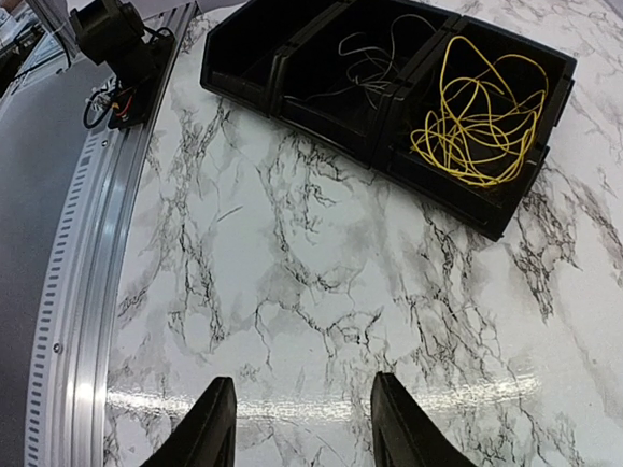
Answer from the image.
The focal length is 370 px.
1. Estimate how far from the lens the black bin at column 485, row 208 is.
0.248 m
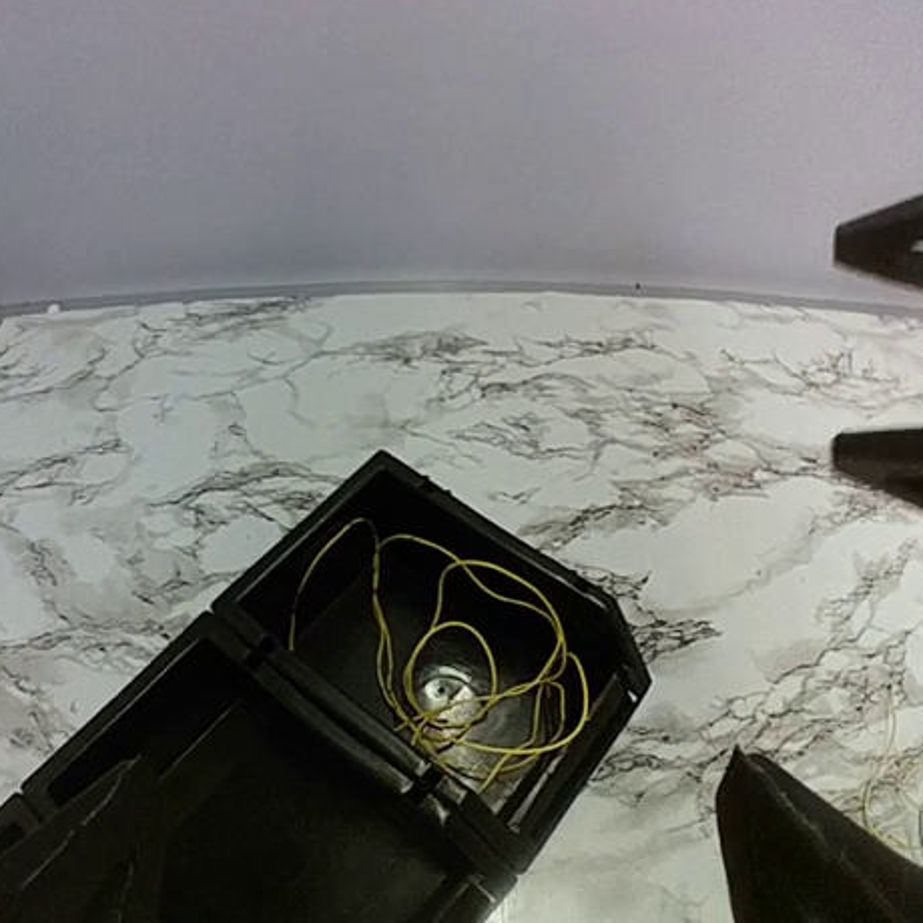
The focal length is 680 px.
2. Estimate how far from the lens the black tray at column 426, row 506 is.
0.334 m
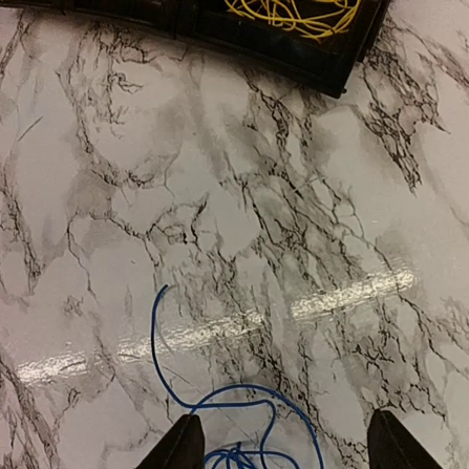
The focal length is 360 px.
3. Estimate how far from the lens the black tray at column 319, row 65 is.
0.196 m
